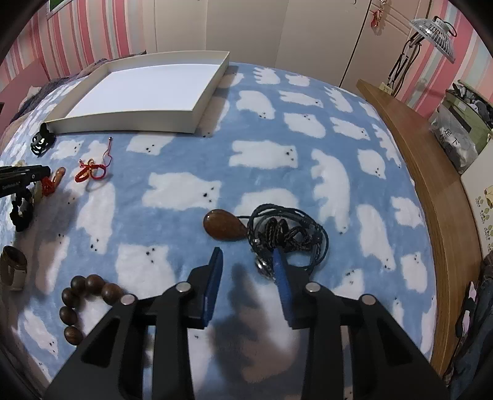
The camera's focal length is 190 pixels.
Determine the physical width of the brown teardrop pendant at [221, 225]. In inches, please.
approximately 1.3 in
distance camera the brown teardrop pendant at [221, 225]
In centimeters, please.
approximately 15.1 cm
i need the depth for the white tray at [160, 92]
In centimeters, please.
approximately 25.3 cm
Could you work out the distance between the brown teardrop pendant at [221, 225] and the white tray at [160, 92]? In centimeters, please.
approximately 25.7 cm
